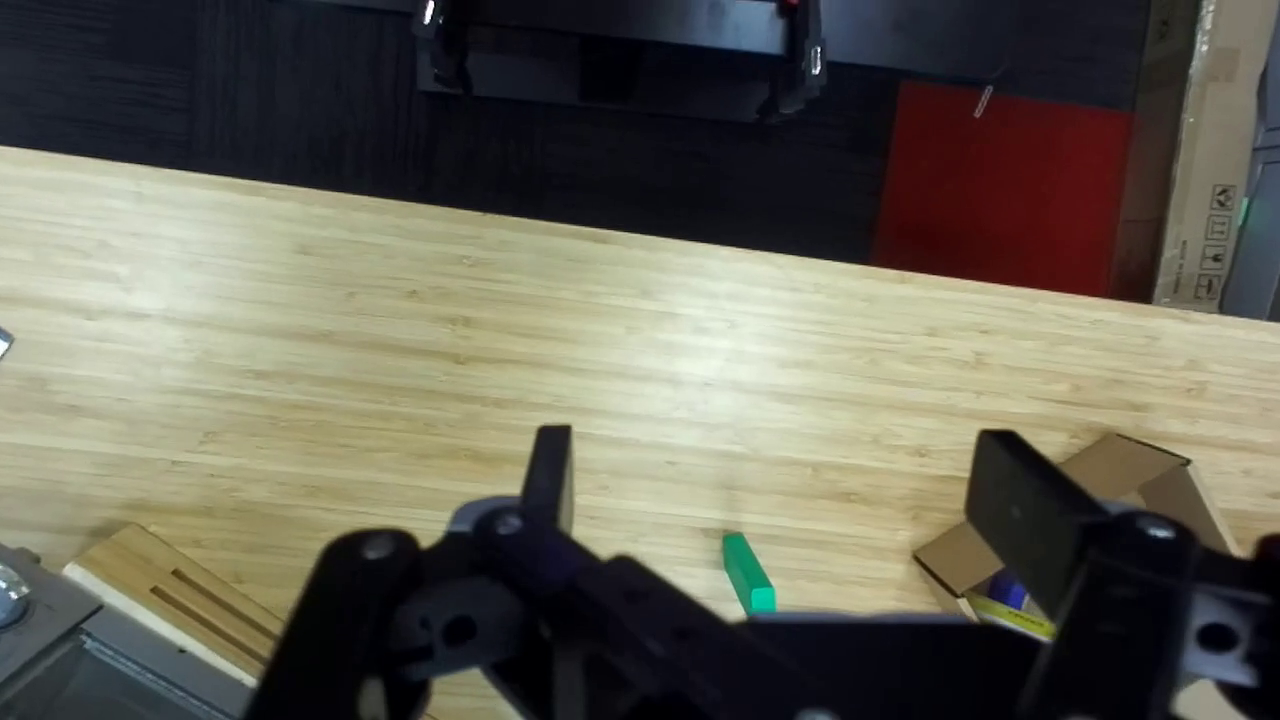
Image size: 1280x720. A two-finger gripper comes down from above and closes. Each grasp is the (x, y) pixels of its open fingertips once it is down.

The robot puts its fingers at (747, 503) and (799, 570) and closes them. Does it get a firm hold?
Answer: No

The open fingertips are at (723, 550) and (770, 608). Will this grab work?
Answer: Yes

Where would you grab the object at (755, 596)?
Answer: [[721, 564], [779, 591]]

